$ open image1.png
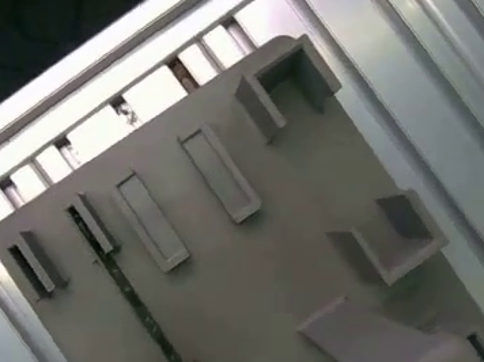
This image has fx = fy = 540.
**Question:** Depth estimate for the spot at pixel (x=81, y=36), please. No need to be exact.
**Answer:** 114 cm.

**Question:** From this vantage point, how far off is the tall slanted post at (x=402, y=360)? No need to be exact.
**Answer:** 18 cm.

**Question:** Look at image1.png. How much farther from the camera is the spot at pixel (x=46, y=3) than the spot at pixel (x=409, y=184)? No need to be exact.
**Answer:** 81 cm.

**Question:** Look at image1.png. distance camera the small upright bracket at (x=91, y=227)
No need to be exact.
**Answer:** 27 cm.

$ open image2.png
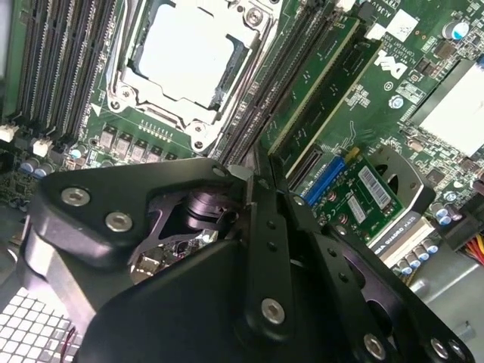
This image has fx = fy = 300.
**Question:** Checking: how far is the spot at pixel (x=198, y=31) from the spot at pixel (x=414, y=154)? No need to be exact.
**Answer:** 16 cm.

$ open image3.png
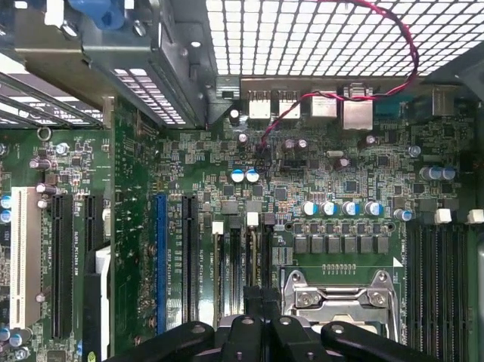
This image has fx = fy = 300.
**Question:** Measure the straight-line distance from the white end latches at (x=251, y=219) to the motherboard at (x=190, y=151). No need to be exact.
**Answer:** 6 cm.

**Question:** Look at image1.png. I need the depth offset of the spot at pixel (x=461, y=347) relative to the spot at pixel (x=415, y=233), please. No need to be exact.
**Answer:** -12 cm.

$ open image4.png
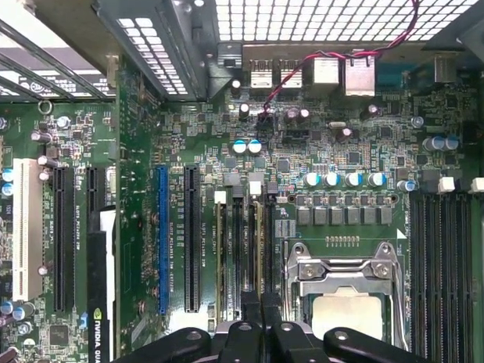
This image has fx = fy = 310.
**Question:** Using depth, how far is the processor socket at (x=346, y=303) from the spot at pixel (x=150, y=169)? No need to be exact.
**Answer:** 14 cm.

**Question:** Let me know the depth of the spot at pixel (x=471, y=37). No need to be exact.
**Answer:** 15 cm.

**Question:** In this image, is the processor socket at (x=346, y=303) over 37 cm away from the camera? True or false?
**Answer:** False.

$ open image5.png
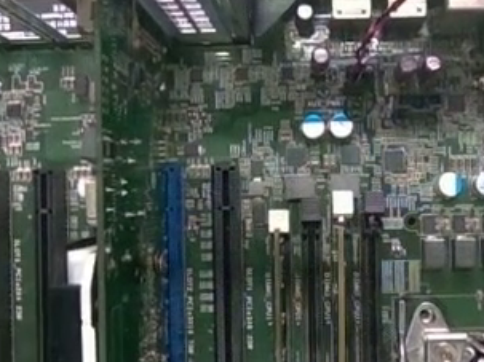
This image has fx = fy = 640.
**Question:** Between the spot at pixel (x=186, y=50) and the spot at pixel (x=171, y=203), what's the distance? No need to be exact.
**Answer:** 5 cm.

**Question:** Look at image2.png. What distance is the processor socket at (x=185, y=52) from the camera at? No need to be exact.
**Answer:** 16 cm.

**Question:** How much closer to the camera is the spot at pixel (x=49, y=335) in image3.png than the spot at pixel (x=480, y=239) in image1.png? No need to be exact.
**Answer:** 13 cm.

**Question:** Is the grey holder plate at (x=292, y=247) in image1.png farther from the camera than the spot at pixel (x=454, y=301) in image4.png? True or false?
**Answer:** True.

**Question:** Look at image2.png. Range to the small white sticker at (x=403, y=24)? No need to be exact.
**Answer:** 16 cm.

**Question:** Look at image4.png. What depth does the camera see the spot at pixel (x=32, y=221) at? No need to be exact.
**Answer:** 19 cm.

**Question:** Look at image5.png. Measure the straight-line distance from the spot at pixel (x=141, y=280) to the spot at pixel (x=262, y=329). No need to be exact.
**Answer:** 6 cm.

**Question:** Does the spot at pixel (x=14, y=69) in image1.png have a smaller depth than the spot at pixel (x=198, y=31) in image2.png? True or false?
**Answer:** False.

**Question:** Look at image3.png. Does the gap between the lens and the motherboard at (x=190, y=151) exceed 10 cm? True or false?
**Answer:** True.

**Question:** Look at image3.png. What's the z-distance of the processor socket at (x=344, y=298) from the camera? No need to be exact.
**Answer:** 19 cm.

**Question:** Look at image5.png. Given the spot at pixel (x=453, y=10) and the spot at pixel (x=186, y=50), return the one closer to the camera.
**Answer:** The spot at pixel (x=453, y=10).

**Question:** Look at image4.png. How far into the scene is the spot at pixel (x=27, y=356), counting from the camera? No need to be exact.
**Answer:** 19 cm.

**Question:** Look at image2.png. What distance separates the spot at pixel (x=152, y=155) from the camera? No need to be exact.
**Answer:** 19 cm.

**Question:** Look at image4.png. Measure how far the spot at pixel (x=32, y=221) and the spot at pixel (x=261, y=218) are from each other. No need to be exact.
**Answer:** 14 cm.

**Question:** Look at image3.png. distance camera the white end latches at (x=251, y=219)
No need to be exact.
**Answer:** 17 cm.

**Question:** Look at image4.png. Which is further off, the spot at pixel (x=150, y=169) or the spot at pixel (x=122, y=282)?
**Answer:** The spot at pixel (x=150, y=169).

